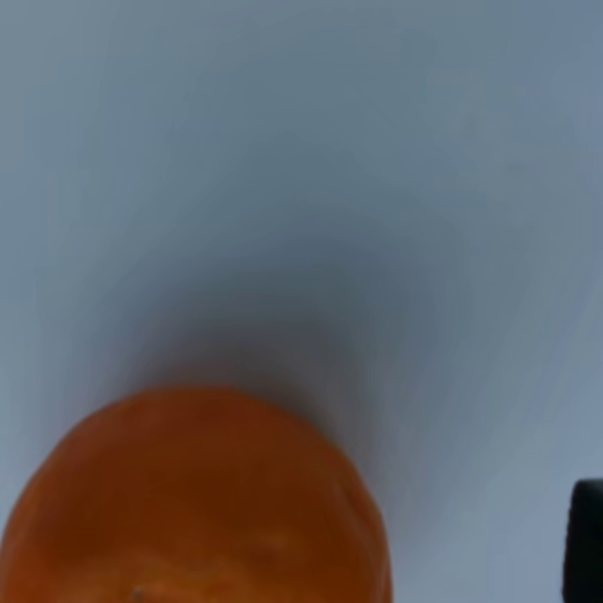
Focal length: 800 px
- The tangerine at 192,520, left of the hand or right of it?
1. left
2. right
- 1
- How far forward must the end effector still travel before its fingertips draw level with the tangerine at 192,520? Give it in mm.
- 9mm
